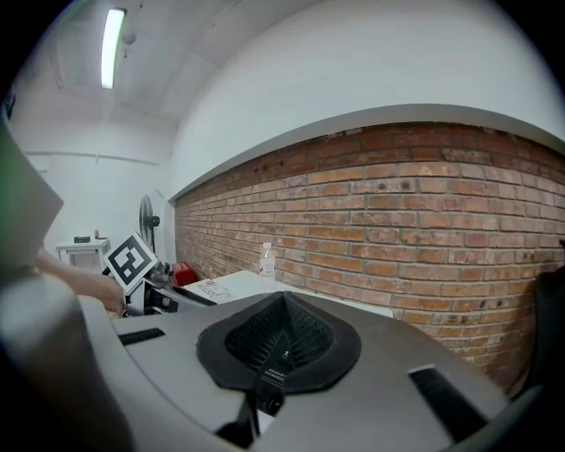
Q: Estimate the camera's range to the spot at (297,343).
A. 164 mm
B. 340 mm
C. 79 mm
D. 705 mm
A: C
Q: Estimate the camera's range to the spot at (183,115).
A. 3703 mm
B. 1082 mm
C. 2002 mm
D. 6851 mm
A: C
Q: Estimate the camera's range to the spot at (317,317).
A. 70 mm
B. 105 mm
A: A
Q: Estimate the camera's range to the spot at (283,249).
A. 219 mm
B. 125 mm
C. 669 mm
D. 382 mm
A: C
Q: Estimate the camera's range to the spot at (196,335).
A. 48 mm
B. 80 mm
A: A
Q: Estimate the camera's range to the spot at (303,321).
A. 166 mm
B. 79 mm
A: B
